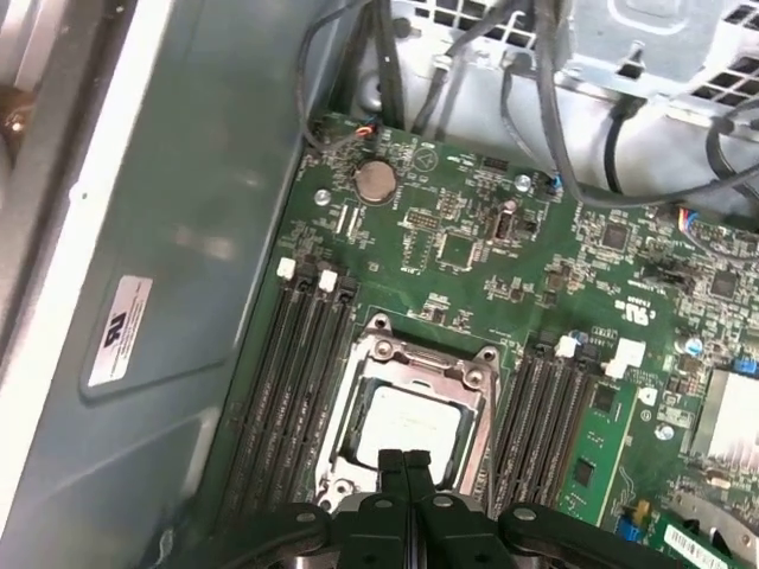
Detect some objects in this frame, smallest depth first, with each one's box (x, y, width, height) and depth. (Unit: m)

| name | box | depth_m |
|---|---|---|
| black cable | [536, 0, 223, 209] | 0.168 |
| black cable | [295, 0, 77, 153] | 0.201 |
| silver heatsink | [691, 371, 68, 101] | 0.218 |
| black cable | [706, 100, 53, 100] | 0.222 |
| black RAM slot | [496, 338, 104, 173] | 0.228 |
| black cable | [683, 229, 76, 35] | 0.232 |
| black RAM slot | [217, 274, 98, 251] | 0.235 |
| green motherboard | [204, 128, 555, 424] | 0.235 |
| black cable | [604, 95, 41, 99] | 0.241 |
| black cable | [371, 0, 33, 129] | 0.247 |
| black cable | [499, 59, 55, 113] | 0.251 |
| black cable | [412, 0, 105, 135] | 0.252 |
| black cable | [327, 5, 47, 110] | 0.254 |

